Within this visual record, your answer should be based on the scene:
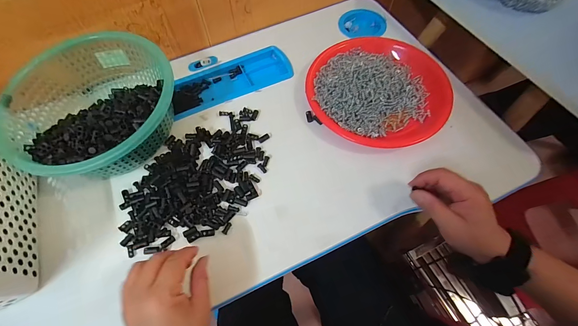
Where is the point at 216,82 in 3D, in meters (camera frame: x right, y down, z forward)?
(-0.136, -0.151, 0.505)

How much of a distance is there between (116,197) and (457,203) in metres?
0.449

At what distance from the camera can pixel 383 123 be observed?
1.422 feet

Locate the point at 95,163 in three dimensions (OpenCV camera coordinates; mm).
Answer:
(-236, 0, 320)

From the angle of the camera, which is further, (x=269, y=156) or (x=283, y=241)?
(x=269, y=156)

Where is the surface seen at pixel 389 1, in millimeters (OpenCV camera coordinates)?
(245, -394, 673)

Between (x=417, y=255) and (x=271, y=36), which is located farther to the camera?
(x=417, y=255)

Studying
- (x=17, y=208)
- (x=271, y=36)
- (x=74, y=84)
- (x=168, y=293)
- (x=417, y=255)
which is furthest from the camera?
(x=417, y=255)

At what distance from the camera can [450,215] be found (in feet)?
1.033

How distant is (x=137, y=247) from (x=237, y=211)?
0.456ft

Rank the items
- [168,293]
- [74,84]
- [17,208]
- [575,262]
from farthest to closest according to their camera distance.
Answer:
[575,262]
[74,84]
[17,208]
[168,293]

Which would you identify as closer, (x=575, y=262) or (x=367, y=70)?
(x=367, y=70)

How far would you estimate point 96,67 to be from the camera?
0.448 meters

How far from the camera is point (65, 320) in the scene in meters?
0.319

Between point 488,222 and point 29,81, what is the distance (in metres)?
0.640

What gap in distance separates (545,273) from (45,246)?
23.73 inches

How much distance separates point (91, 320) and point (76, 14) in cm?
43.3

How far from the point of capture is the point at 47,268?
13.44 inches

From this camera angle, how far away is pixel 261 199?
15.09 inches

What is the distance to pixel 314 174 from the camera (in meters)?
0.399

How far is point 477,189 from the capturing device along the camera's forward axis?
30.2 cm

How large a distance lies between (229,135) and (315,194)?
0.163m

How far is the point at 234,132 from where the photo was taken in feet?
1.414
